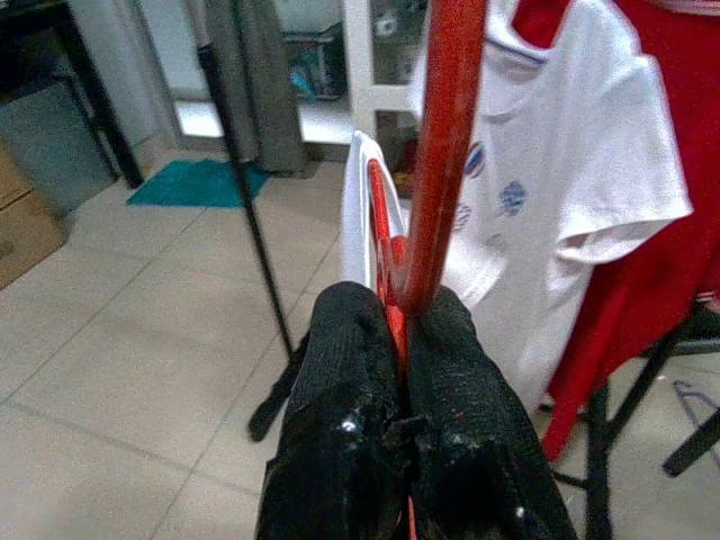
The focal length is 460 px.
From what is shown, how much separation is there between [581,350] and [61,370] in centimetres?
113.8

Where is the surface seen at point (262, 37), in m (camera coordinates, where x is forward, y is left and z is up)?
(1.318, 0.285, 0.665)

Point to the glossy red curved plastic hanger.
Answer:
[440,156]

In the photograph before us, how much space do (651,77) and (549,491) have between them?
0.375 m

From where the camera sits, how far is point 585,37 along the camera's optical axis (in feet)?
1.204

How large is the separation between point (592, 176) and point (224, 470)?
82.3cm

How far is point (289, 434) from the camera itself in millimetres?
62

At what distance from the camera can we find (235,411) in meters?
0.972

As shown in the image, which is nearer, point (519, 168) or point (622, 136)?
point (622, 136)

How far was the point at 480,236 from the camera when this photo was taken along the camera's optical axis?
63.0 cm

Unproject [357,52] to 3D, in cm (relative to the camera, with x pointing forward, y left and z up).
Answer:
(105.5, 0.7, 49.8)

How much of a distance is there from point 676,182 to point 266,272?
0.650 meters

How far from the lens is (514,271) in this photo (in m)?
0.566

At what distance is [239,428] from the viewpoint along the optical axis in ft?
3.092

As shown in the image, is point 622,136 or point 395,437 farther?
point 622,136

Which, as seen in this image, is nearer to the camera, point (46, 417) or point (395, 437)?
point (395, 437)

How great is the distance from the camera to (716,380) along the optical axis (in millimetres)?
954

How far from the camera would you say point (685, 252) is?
1.392ft
